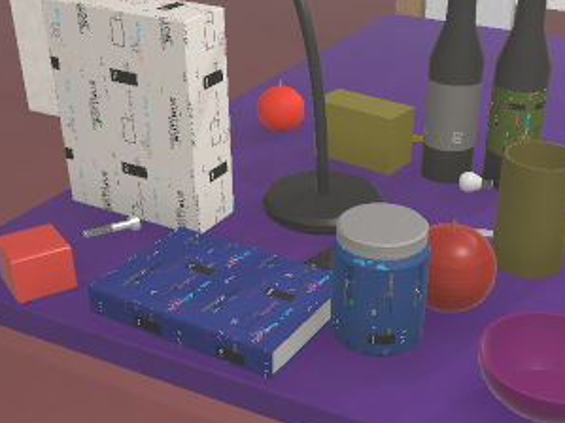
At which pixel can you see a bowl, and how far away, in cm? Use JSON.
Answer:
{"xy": [554, 367], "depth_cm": 61.6}

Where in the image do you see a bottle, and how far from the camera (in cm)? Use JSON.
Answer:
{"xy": [454, 84], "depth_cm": 87.9}

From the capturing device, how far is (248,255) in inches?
29.08

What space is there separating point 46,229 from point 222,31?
0.793 feet

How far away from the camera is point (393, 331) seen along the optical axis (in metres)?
0.626

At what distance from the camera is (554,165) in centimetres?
75.6

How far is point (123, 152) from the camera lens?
2.726 ft

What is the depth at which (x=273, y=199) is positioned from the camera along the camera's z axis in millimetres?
858

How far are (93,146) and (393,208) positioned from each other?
1.145ft

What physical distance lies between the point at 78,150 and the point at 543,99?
19.30 inches

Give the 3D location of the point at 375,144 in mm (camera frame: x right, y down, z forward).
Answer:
(107, -77, 949)

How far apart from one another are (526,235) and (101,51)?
0.427 meters

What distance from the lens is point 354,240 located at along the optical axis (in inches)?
23.76

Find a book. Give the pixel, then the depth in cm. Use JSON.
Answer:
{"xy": [218, 299], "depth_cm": 67.6}

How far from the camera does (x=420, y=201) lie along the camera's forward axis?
89.2 centimetres

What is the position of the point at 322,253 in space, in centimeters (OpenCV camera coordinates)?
(3.8, 4.1, 78.9)

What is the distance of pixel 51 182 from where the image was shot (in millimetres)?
2786
